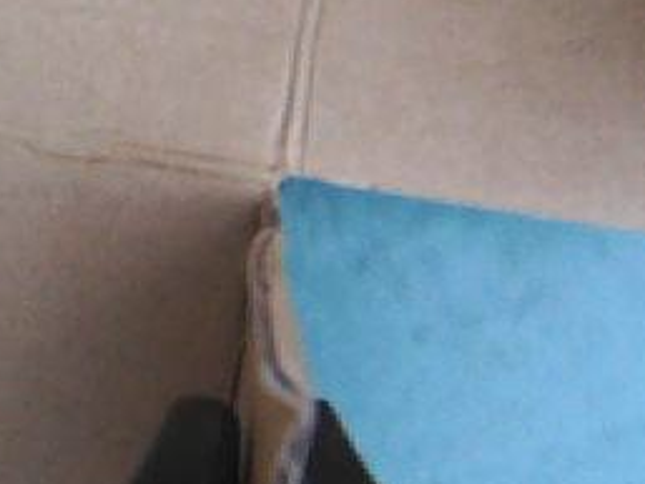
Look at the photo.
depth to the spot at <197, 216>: 20.3 centimeters
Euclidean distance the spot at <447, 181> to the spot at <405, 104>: 1.5 centimeters
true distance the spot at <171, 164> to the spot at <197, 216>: 1.0 centimeters
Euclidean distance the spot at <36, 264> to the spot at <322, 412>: 9.6 centimeters
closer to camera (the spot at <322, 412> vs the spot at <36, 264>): the spot at <322, 412>
